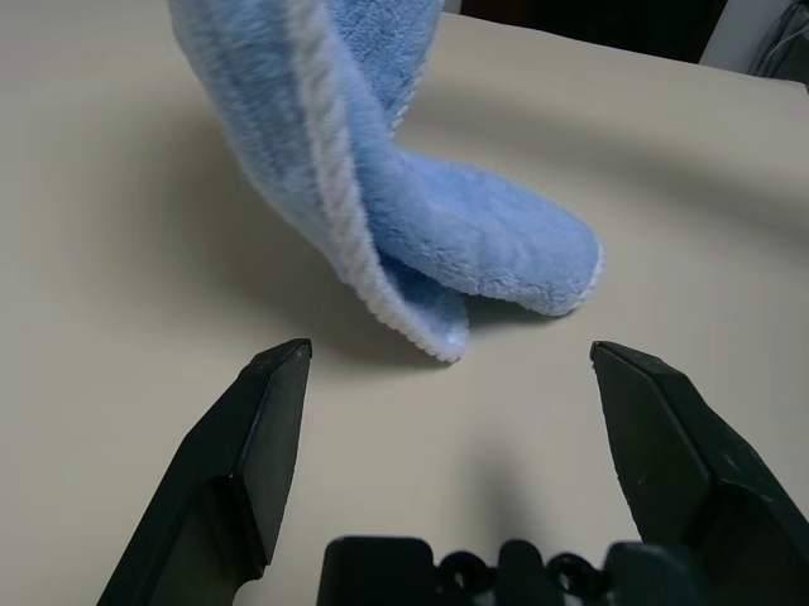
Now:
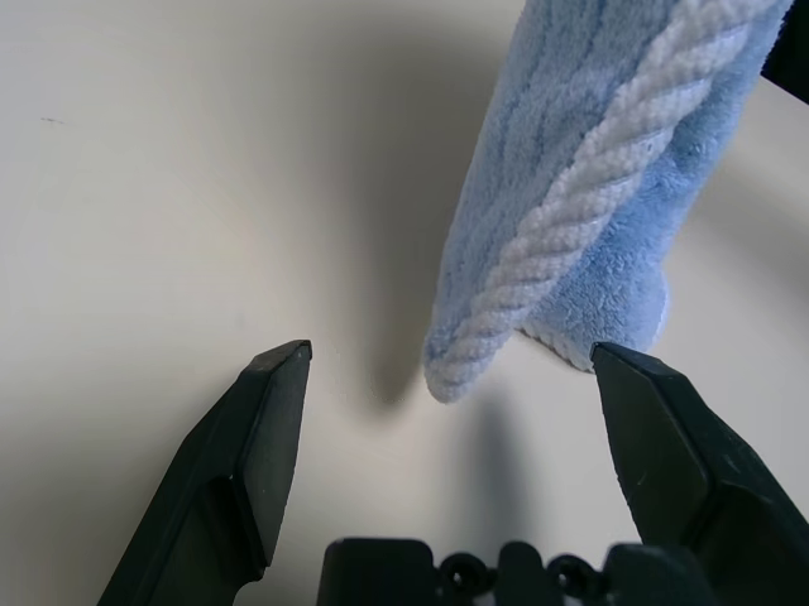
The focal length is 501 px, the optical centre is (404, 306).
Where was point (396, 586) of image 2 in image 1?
on the gripper
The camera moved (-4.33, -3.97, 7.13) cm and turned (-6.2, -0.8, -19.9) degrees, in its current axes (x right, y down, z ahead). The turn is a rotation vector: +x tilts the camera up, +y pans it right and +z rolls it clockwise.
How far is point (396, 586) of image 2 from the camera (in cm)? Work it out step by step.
Match in image 1: it moves with the camera, so can't triangulate
Depth by eye ≈ 5.8 cm
